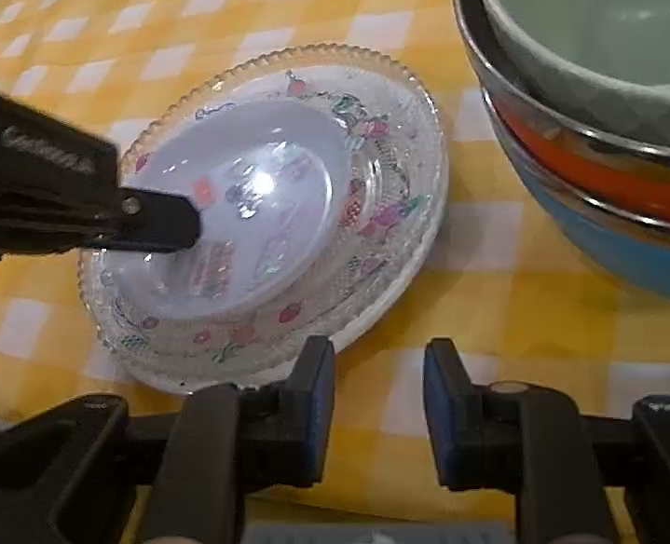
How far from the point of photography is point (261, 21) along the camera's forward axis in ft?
1.135

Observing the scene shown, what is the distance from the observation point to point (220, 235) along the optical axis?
24.3 cm

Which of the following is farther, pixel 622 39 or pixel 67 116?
pixel 67 116

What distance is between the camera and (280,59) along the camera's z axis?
27.9 cm

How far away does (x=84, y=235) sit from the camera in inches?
7.09

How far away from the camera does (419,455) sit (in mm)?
191

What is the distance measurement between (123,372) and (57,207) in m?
0.108

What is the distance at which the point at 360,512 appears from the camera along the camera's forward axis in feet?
0.620

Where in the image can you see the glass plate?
[390,231]

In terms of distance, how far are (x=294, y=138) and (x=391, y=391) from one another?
109 mm

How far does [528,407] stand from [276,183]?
0.569 ft

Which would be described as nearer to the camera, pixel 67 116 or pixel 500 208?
pixel 500 208

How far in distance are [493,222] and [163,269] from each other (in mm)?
114

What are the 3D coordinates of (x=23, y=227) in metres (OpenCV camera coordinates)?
(-0.080, -0.010, 0.166)

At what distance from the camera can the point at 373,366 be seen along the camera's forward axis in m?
0.211

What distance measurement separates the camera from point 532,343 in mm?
195

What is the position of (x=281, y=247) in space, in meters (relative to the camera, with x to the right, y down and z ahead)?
(-0.018, -0.008, 0.231)

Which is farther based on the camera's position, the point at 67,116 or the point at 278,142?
the point at 67,116
